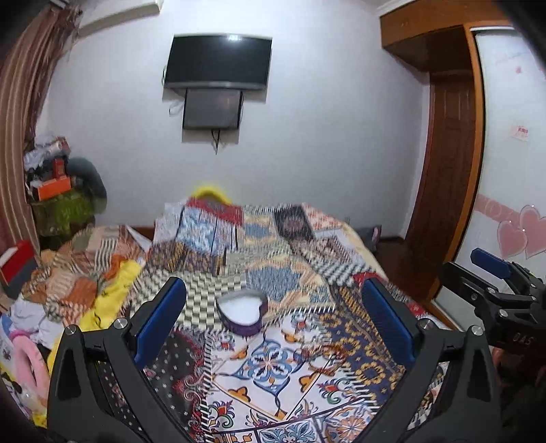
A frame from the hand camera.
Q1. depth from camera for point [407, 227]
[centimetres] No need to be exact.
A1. 202 cm.

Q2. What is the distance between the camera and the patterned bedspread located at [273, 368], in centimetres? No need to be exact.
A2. 25 cm.

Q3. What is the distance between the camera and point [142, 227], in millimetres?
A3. 901 mm.

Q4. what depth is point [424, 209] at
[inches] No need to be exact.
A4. 68 in.

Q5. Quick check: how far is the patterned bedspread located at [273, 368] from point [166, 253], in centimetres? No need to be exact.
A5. 48 cm.

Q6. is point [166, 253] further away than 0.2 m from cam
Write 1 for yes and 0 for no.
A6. 1

